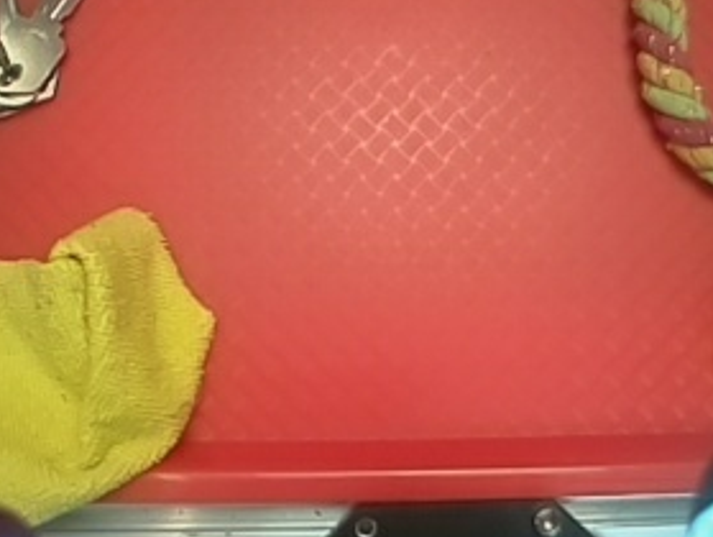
Operator: How much distance separates the camera from pixel column 566, row 456? Round it. Don't use digits.
Robot: Twenty-seven centimetres
Operator: how far pixel column 402, row 254 from pixel column 543, row 346
Round it. Don't use digits.
Robot: Six centimetres
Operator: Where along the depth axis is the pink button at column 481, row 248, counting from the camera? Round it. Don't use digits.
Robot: Not in the image
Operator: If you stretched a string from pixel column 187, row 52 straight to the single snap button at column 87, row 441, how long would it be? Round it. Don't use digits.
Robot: Not in frame
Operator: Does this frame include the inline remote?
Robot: No
